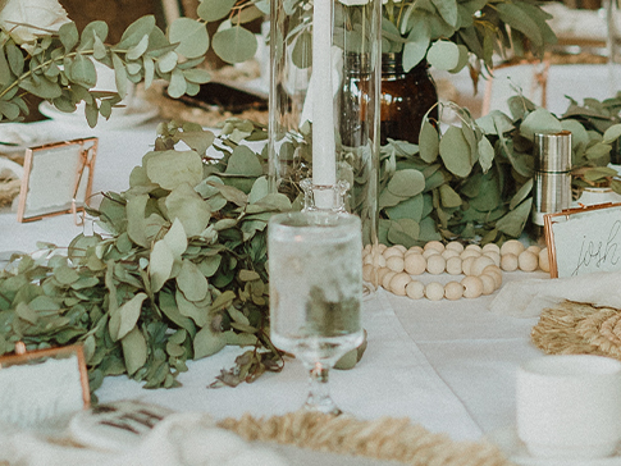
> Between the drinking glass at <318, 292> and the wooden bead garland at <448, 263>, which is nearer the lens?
the drinking glass
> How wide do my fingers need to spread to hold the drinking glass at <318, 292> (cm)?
6.5 centimetres
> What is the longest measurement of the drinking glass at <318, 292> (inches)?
5.6 inches
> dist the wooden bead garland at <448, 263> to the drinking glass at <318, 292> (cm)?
63.8 centimetres
